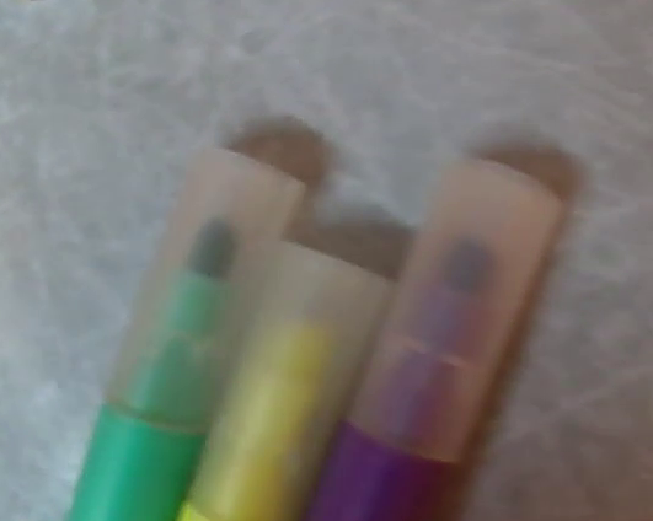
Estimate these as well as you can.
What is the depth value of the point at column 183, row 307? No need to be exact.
10 cm

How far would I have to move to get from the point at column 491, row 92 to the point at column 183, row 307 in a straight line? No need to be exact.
5 cm

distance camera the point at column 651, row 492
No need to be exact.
10 cm

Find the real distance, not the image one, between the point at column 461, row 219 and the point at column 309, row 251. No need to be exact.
2 cm

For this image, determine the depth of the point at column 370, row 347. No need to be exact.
10 cm

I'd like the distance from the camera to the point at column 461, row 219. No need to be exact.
11 cm

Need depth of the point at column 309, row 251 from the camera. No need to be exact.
10 cm

